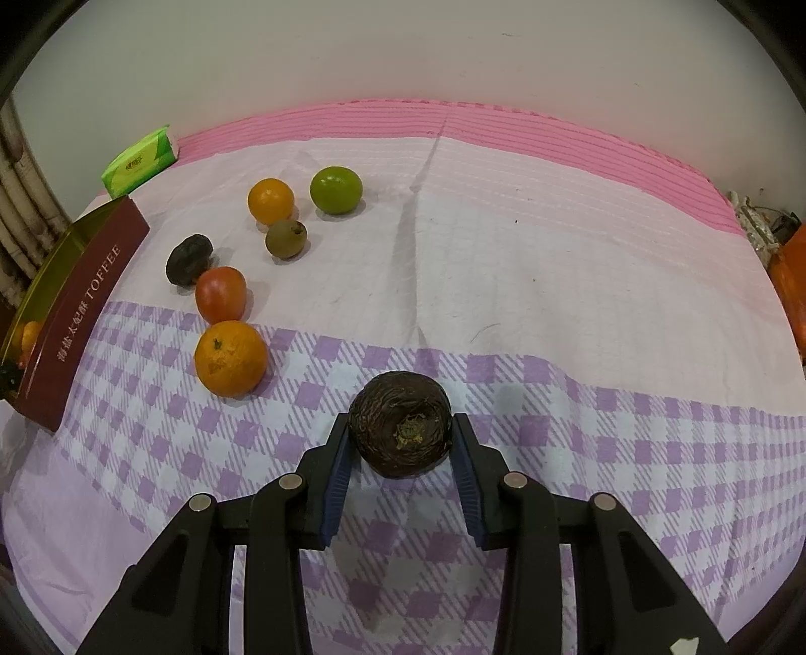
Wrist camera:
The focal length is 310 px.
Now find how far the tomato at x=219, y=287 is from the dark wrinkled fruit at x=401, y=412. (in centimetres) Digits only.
11.8
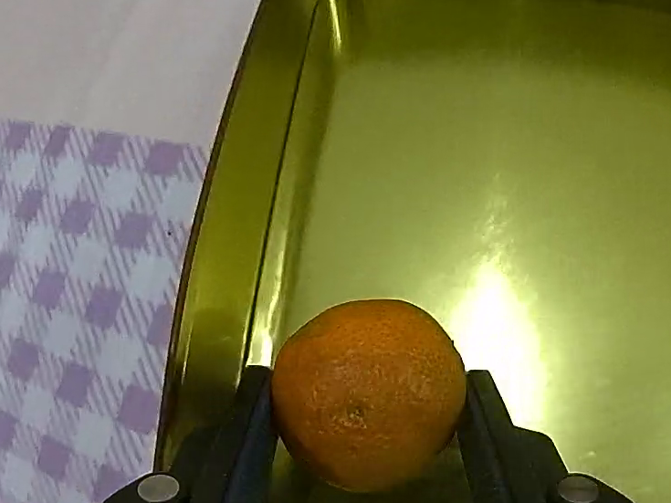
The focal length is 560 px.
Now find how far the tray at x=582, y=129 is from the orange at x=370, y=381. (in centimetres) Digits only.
11.2
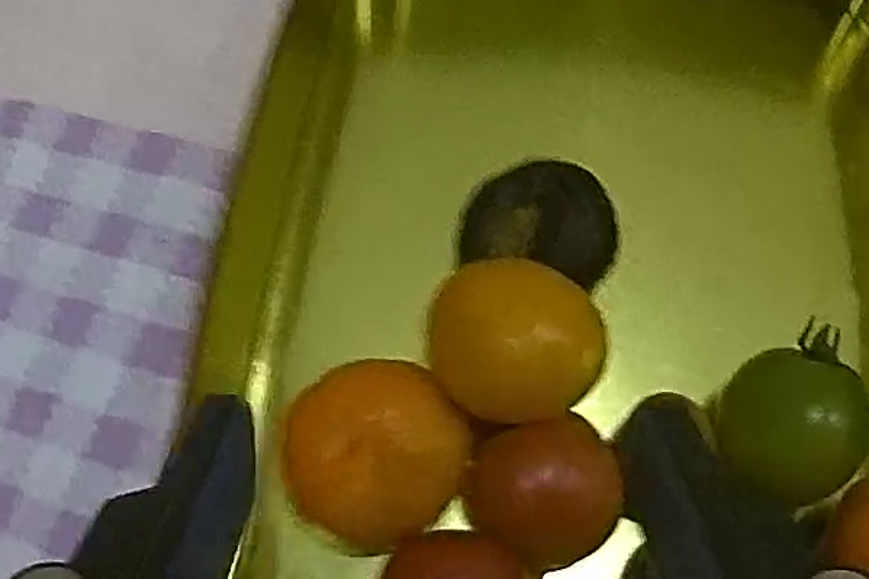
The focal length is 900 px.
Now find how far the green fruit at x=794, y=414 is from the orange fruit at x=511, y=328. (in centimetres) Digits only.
6.6
